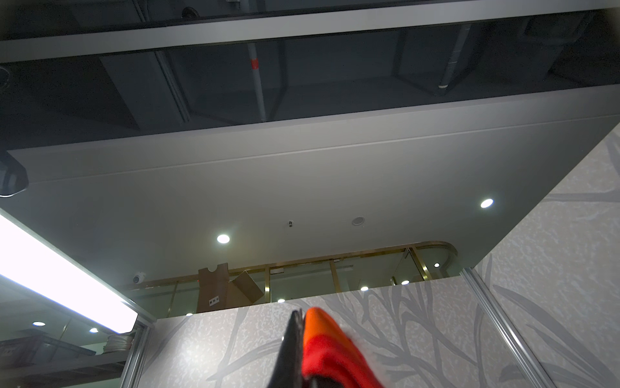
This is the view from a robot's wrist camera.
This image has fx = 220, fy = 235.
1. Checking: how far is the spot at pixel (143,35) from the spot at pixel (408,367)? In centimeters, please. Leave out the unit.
163.5
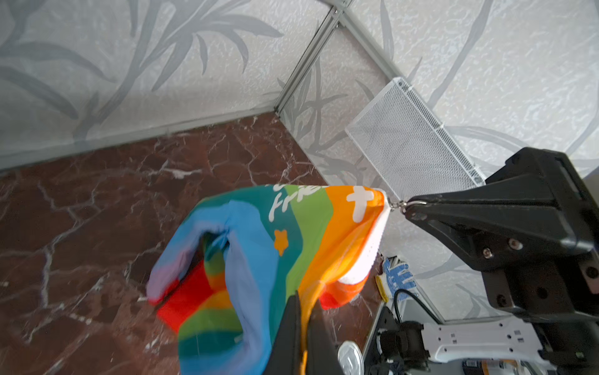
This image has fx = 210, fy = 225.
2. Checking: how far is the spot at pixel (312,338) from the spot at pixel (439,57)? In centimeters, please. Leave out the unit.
69.8
